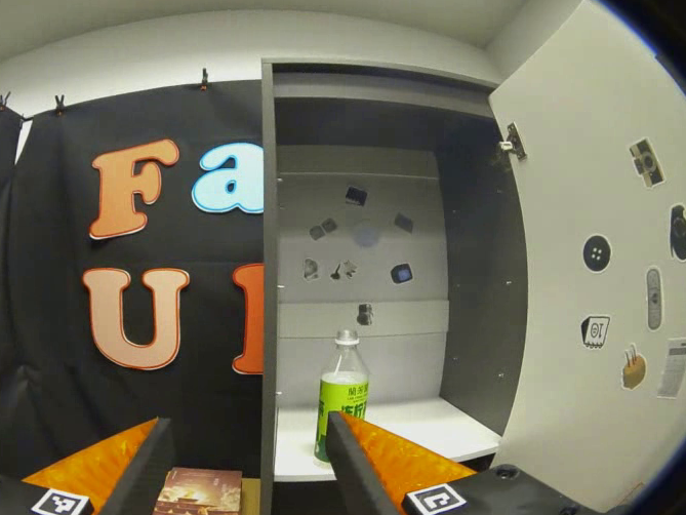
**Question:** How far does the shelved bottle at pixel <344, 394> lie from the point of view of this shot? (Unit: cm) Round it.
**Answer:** It's roughly 37 centimeters from the lens.

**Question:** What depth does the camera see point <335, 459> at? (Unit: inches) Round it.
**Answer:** Somewhere near 5 inches.

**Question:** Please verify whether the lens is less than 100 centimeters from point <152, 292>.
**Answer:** yes

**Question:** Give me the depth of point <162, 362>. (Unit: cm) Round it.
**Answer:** Depth: 73 centimeters.

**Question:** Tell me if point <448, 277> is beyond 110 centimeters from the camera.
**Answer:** no

